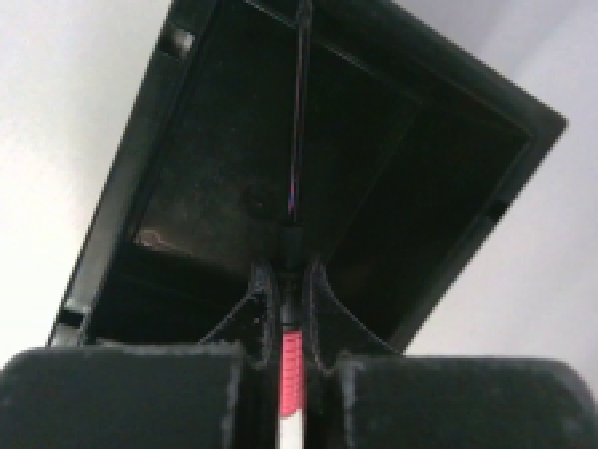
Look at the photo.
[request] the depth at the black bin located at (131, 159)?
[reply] About 11.2 centimeters
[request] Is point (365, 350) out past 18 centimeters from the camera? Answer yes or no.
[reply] No
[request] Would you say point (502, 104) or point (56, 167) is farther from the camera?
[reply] Point (56, 167)
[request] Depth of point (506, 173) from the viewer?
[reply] About 13.1 centimeters
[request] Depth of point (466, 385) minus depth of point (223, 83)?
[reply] About -14.4 centimeters
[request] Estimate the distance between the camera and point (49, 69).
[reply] About 16.4 centimeters
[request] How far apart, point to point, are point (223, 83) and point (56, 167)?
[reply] About 8.5 centimeters
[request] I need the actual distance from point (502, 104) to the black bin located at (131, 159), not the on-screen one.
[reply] About 10.8 centimeters
